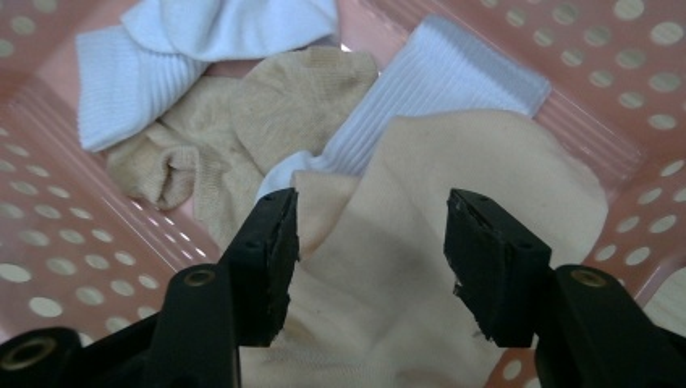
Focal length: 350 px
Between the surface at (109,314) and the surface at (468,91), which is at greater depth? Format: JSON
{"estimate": "surface at (468,91)"}
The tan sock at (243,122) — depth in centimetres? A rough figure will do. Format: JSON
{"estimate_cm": 16}
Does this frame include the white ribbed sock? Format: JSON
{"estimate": true}
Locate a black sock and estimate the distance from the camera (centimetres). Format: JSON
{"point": null, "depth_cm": null}
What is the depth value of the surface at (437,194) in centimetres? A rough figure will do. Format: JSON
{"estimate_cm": 12}
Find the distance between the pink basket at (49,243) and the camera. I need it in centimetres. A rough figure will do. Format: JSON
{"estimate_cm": 13}
